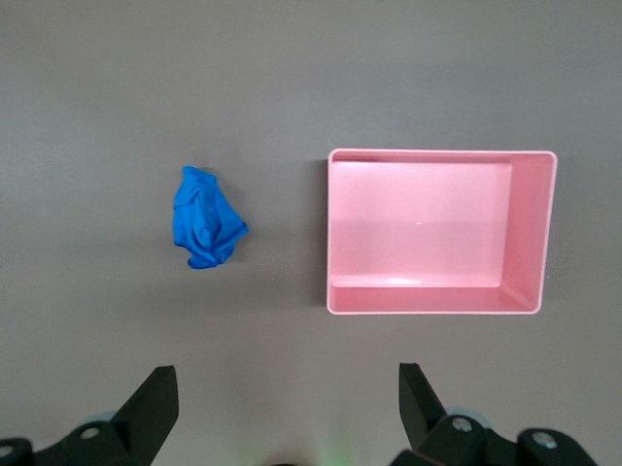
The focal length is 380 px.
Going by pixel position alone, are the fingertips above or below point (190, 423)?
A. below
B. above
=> B. above
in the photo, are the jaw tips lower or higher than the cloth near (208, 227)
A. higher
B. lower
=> B. lower
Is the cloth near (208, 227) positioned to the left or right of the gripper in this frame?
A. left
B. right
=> A. left
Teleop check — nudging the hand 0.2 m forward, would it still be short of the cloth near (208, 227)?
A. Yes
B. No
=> A. Yes
